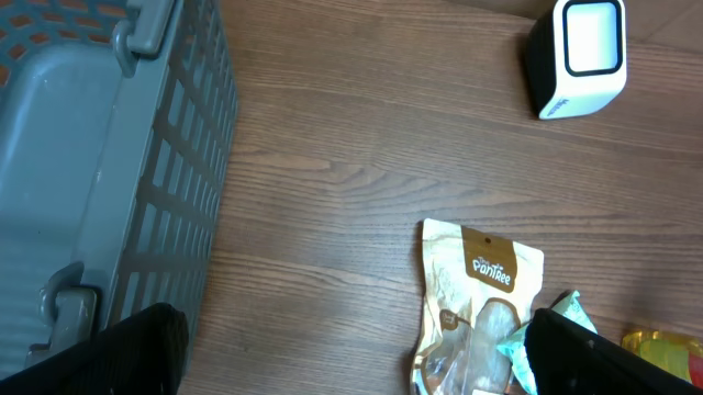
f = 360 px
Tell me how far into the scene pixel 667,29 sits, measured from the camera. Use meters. Depth: 0.467 m.
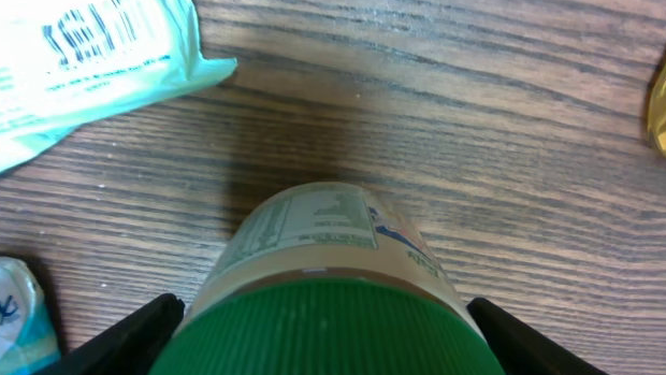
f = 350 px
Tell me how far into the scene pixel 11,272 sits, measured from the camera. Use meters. Depth: 0.111 m.
